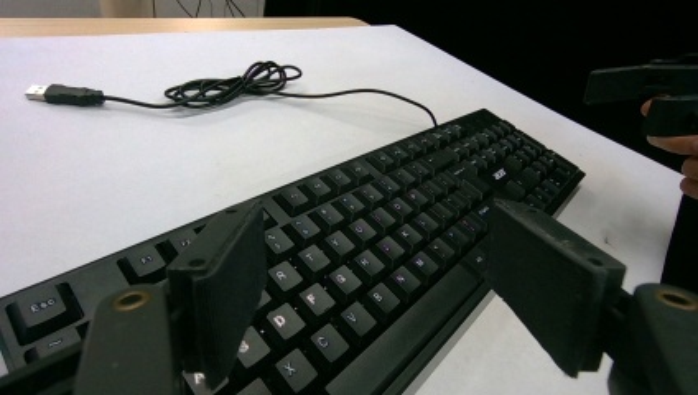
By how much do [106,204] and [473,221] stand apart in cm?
23.2

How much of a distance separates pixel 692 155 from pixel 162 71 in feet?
1.445

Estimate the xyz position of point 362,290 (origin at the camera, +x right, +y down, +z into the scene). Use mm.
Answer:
(8, 50, 189)

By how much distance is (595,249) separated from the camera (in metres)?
0.073

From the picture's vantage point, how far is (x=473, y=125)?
0.371 metres

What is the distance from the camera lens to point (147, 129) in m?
0.255

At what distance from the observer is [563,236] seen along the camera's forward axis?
7.8 centimetres

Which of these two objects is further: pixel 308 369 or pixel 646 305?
pixel 308 369

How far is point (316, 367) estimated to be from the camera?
0.154 meters

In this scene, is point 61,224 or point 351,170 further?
point 351,170

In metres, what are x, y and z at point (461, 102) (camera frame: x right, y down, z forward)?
(0.146, -0.120, 0.455)

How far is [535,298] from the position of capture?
0.268 feet

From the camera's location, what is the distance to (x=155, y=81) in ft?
1.002

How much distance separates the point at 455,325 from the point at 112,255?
6.79 inches

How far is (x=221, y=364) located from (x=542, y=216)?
8.1 cm

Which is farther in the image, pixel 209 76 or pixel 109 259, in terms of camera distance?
pixel 209 76

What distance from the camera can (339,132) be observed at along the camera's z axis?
0.321 m
